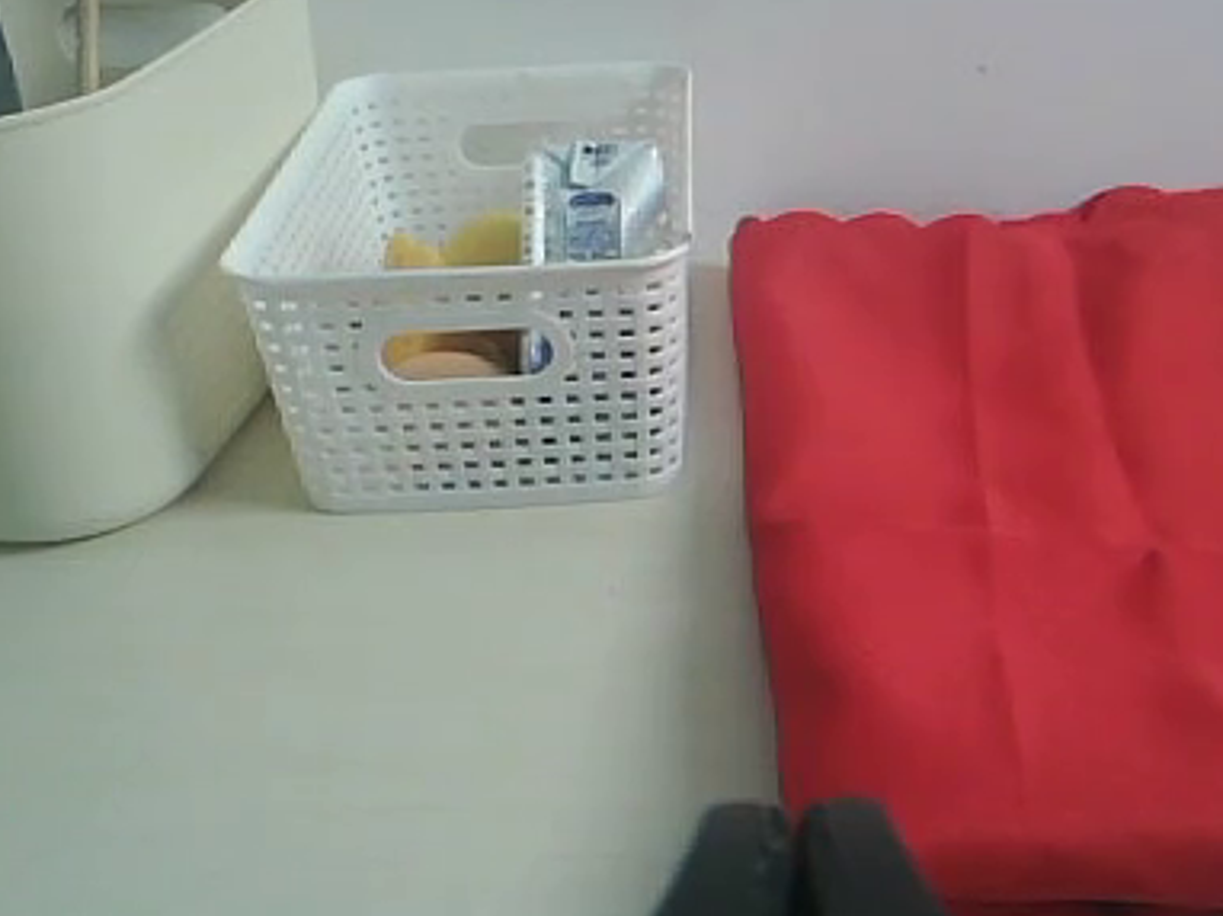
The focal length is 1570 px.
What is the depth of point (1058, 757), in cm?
38.3
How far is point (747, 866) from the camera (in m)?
0.10
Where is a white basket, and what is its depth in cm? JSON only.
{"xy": [417, 155], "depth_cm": 67.8}
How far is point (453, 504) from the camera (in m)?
0.53
